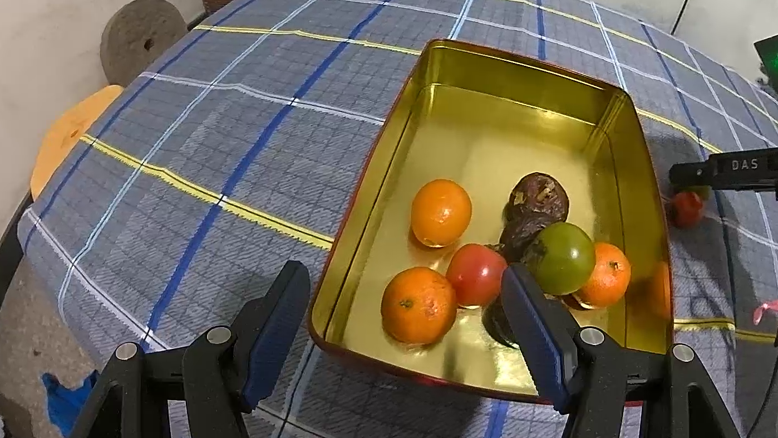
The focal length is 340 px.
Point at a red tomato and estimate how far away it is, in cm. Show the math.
Position in the image: (474, 270)
Edges: (466, 305), (483, 245)
Size in pixels = sqrt((483 - 466)^2 + (305 - 245)^2) = 62 px
True size: about 3.2 cm
Distance = focal length * true size / size in pixels = 340 * 3.2 / 62 = 17.5 cm
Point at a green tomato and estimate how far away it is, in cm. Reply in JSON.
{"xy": [558, 257], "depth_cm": 14.7}
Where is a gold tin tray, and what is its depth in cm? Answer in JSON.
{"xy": [478, 117], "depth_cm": 27.3}
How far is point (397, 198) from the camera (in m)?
0.223
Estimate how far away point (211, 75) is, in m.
0.310
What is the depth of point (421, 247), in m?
0.202
